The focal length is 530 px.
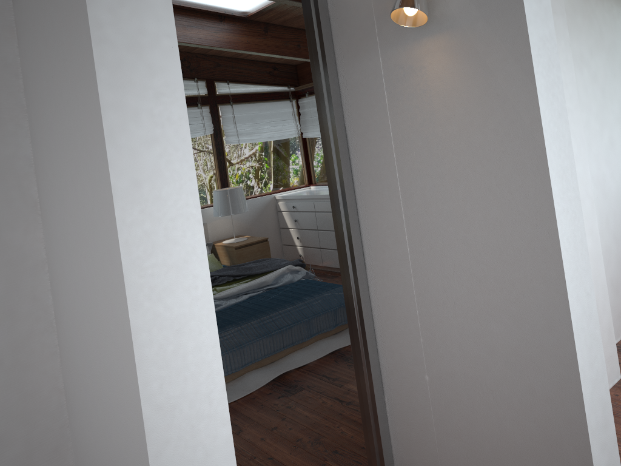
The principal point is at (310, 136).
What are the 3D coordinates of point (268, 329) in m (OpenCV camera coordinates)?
(-0.29, 1.33, 3.66)

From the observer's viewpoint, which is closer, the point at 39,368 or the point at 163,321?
the point at 163,321

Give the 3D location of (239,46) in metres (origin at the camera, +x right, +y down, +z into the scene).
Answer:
(-0.69, -0.87, 5.10)

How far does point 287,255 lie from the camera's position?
6.59 m

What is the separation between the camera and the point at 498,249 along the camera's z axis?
1.59m

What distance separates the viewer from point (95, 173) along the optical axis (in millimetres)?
944

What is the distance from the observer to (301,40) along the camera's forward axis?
5598mm

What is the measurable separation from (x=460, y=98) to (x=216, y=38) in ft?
12.0

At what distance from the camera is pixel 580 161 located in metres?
2.75

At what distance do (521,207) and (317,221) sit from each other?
4.63 meters

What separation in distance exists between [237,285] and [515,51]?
3.56 m

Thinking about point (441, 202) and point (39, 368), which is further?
point (441, 202)

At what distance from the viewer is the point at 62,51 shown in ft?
3.37

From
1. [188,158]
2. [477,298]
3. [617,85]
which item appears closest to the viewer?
[188,158]

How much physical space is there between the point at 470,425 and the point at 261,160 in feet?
17.1

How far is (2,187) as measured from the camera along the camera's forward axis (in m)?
1.26

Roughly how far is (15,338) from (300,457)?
1740 mm

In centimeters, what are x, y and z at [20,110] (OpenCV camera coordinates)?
(-71, -7, 130)

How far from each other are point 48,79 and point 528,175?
4.09 ft

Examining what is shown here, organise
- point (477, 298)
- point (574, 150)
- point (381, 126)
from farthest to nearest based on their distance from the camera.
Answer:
1. point (574, 150)
2. point (381, 126)
3. point (477, 298)

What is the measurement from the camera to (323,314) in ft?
12.8

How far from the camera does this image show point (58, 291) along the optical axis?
125 cm

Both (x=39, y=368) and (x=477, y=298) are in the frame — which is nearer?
(x=39, y=368)
